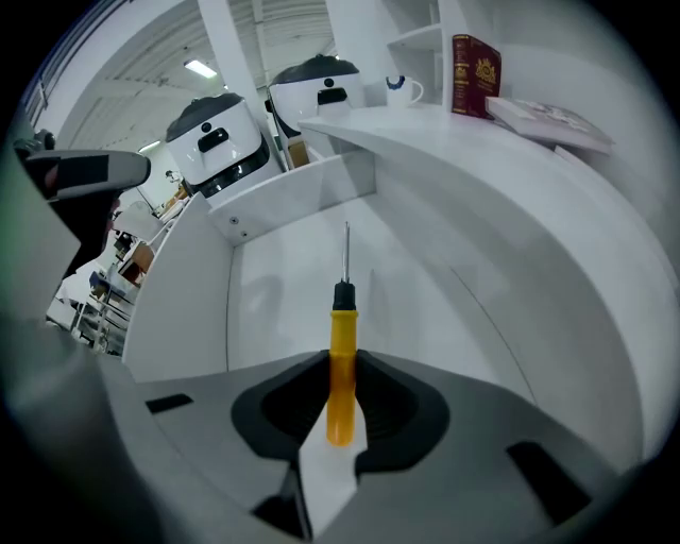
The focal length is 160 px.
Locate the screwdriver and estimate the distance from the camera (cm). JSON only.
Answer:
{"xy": [341, 325], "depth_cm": 10.6}

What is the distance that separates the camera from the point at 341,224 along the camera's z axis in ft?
0.807

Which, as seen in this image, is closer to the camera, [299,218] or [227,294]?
[227,294]

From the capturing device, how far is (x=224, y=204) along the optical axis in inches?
8.11

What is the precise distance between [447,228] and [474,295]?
79 millimetres

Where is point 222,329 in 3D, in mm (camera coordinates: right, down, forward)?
(-155, 75, 172)

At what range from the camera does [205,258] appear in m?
0.183

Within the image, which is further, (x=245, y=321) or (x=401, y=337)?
(x=245, y=321)

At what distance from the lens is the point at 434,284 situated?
6.58 inches

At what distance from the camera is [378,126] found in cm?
12.5

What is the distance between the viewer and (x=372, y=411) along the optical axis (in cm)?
7.8

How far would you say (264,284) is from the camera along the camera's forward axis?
208mm

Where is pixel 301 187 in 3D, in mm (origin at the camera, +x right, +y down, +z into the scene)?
(-66, -133, 234)

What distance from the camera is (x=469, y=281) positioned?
0.147 m

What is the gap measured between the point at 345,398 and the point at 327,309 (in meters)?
0.094

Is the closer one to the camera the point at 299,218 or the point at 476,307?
the point at 476,307

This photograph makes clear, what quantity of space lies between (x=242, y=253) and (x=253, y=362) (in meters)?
0.182

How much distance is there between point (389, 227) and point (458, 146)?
0.496ft
